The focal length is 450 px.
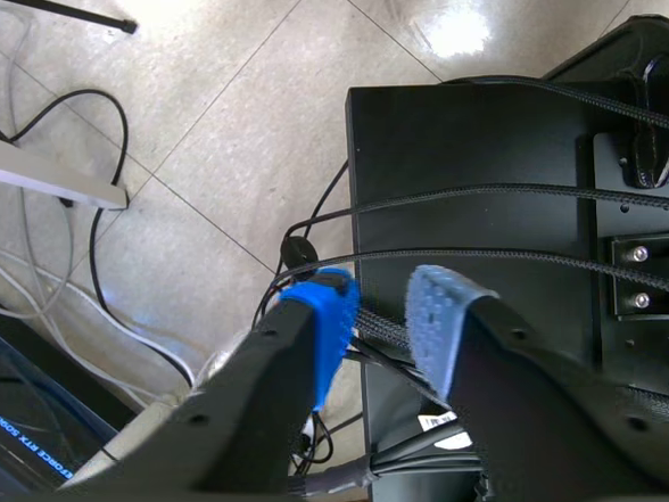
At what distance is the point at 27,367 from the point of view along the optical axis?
0.716m

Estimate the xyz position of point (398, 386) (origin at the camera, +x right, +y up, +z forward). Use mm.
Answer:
(42, -89, 289)

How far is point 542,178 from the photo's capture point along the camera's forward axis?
29.8cm

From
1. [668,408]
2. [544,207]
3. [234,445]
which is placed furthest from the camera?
[544,207]

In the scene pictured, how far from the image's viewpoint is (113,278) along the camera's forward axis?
0.782m

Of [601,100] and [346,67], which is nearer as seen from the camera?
[601,100]

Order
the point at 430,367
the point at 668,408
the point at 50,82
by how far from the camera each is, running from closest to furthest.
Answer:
1. the point at 430,367
2. the point at 668,408
3. the point at 50,82

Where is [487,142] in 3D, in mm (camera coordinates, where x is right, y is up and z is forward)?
(102, 72, 297)

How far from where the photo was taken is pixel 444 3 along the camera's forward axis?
0.800m

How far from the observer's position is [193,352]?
0.788 m

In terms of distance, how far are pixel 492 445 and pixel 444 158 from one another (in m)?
0.238

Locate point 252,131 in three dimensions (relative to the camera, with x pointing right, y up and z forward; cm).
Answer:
(-14.3, 20.7, 78.9)

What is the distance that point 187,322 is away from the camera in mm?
787

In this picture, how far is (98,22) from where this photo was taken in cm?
75.4

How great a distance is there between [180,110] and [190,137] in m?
0.048

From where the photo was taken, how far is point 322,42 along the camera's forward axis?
2.603ft

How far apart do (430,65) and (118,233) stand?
24.45 inches

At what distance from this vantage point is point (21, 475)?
71.0cm

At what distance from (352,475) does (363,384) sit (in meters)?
0.060

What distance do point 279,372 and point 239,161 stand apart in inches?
29.47

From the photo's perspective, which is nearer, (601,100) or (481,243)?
(601,100)

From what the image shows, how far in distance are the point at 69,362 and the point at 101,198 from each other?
0.987 feet

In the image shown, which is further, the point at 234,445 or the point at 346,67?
the point at 346,67
